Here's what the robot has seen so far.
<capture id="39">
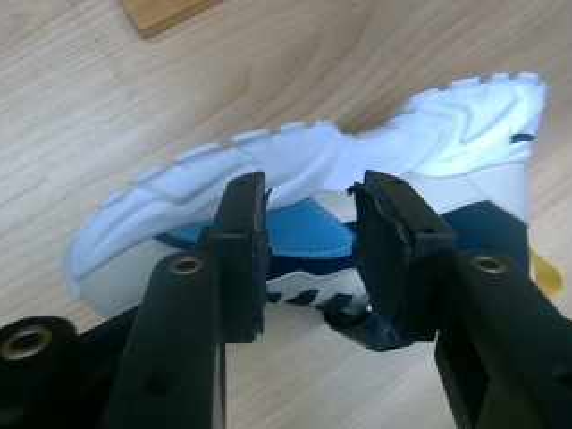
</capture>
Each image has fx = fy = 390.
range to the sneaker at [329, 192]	0.155 m.
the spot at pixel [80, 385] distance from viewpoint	0.063 m.
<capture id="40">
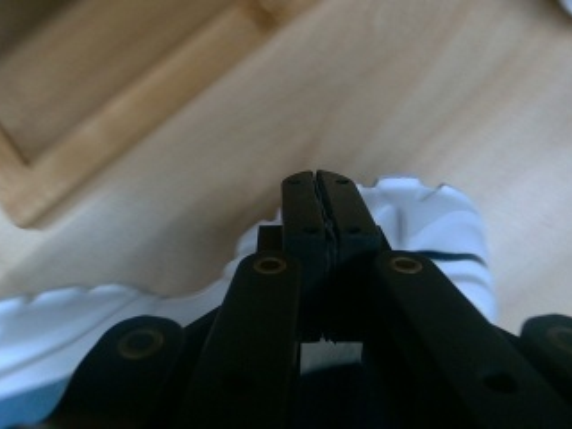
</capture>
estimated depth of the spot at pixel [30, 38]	0.195 m.
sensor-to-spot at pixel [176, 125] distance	0.190 m.
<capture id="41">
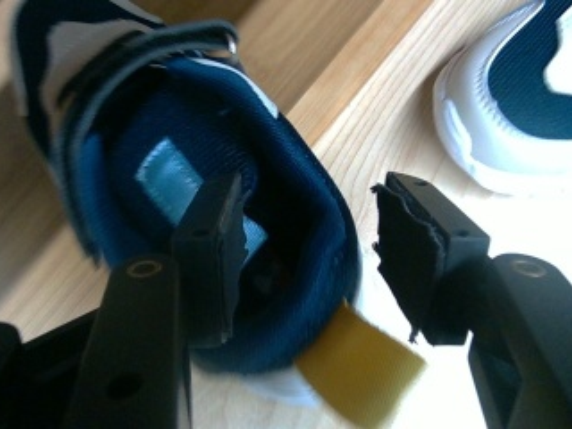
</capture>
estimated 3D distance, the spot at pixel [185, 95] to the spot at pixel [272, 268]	0.067 m.
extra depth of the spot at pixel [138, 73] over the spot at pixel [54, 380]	0.072 m.
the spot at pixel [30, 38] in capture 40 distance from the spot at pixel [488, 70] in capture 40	0.230 m.
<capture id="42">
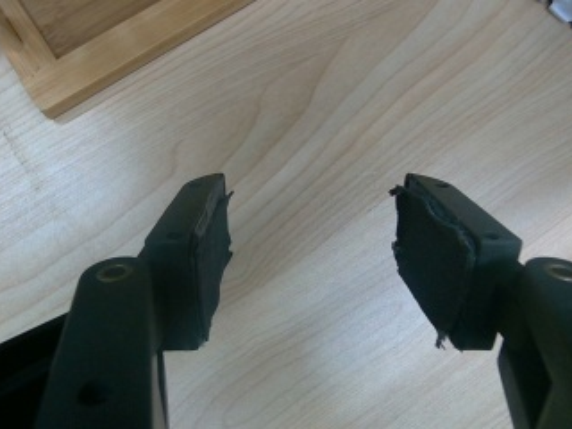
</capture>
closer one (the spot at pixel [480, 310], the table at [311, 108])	The spot at pixel [480, 310].
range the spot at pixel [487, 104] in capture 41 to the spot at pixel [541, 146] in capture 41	0.027 m.
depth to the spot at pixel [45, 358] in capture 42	0.069 m.
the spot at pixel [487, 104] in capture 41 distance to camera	0.159 m.
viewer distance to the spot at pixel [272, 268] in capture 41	0.126 m.
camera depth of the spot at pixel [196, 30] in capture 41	0.143 m.
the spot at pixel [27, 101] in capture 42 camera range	0.199 m.
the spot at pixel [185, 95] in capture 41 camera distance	0.134 m.
